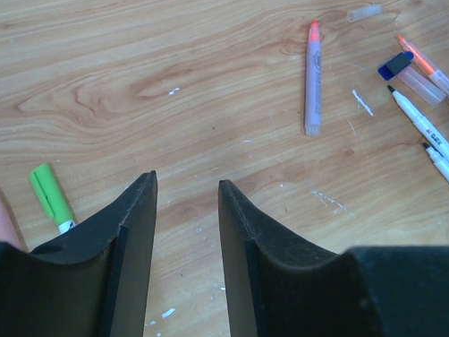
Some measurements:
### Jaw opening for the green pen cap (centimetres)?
1.3 cm

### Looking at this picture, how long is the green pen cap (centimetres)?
3.9 cm

